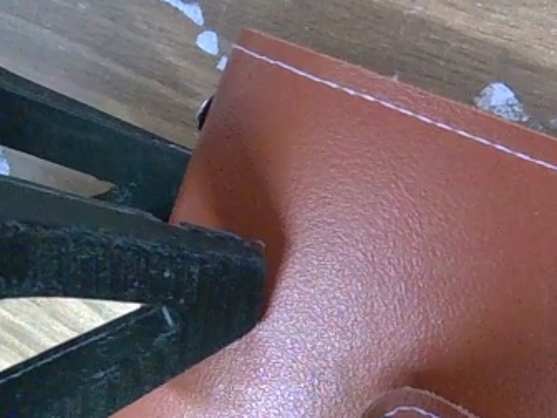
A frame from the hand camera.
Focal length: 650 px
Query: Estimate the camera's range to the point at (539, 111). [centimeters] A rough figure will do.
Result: Looks like 10 cm.
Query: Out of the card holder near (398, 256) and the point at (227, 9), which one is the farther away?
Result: The point at (227, 9) is the farther one.
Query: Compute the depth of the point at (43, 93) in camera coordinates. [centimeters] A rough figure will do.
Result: It's roughly 11 cm from the lens.
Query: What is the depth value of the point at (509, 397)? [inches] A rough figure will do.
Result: Estimated at 4 in.
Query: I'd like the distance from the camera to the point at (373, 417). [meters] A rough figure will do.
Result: I'd estimate 0.09 m.
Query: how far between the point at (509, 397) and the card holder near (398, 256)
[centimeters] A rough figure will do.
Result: 3 cm or so.
